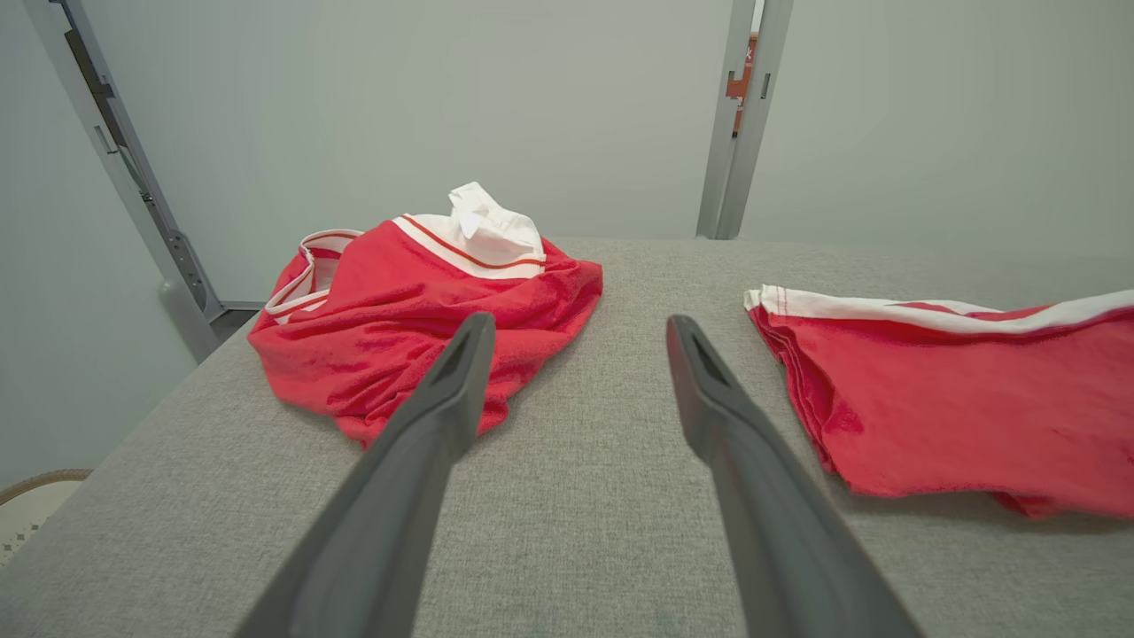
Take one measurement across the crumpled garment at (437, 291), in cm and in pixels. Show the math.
Physical span ≈ 17.6 cm
Opposite edges: (343, 432), (497, 203)
Apparent span = √((497 − 343)² + (432 − 203)²) = 276 px
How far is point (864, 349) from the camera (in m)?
0.27
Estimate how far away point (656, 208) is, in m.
0.74
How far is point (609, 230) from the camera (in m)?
0.77
